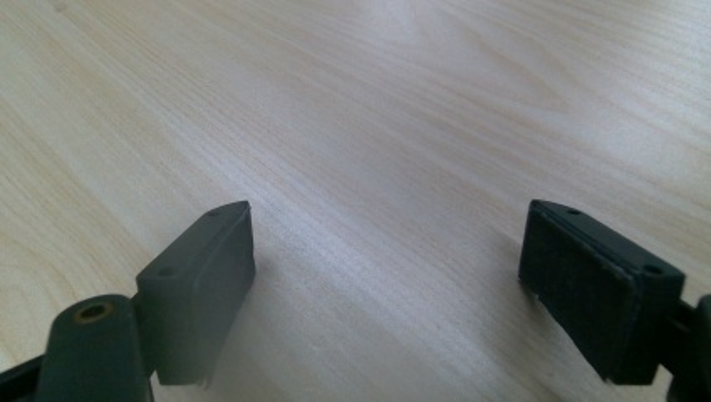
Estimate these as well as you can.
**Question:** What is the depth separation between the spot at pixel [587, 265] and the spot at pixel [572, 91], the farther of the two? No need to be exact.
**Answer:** I'd say 0.10 m.

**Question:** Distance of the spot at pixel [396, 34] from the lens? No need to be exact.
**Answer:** 0.20 m from the camera.

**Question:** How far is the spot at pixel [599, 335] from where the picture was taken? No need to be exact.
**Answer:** The depth is 0.07 m.

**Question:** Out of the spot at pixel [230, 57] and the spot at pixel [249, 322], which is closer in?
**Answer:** The spot at pixel [249, 322], by the look of it.

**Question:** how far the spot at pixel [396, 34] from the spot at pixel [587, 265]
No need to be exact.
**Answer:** Best guess: 0.17 m.

